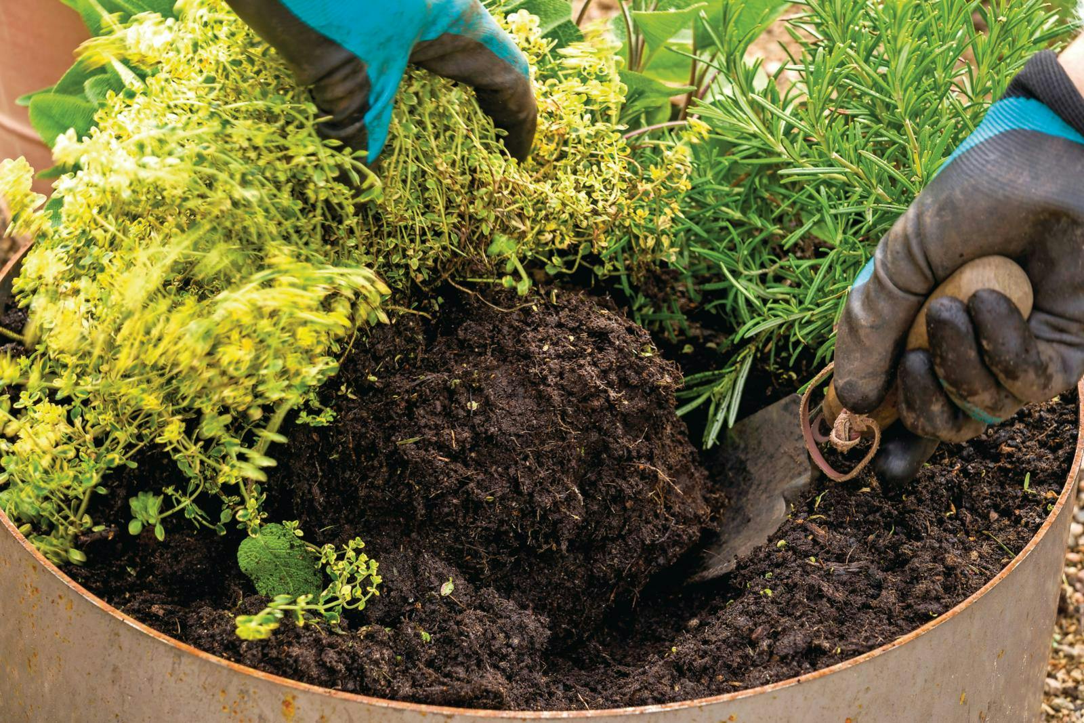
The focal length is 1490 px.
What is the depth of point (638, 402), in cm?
74.5
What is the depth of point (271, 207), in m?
0.64
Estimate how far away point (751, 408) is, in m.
0.86
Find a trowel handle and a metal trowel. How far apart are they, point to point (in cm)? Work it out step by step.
Trowel handle: at (961, 291), depth ≈ 63.0 cm
Metal trowel: at (787, 451), depth ≈ 82.1 cm
Gap in the image plane ≈ 9.0 cm
Depth gap = 82.1 - 63.0 = 19.1 cm
Total distance = sqrt(gap in the image plane^2 + depth gap^2) = sqrt(9.0^2 + 19.1^2) = 21.1 cm
